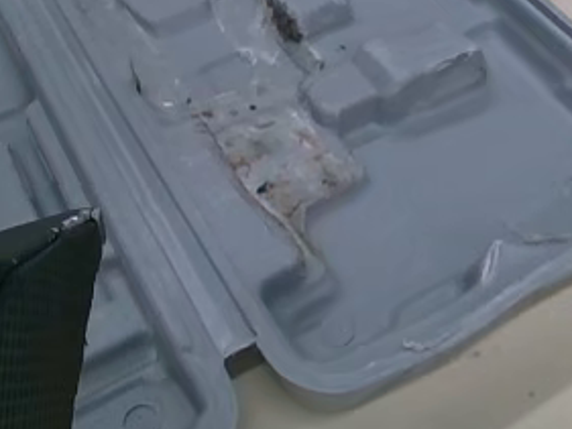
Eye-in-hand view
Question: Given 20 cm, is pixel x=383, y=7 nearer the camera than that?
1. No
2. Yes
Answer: 1

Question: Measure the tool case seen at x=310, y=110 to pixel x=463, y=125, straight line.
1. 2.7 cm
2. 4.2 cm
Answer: 2

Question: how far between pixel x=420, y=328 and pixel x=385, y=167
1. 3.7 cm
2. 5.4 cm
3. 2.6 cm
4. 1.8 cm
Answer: 2

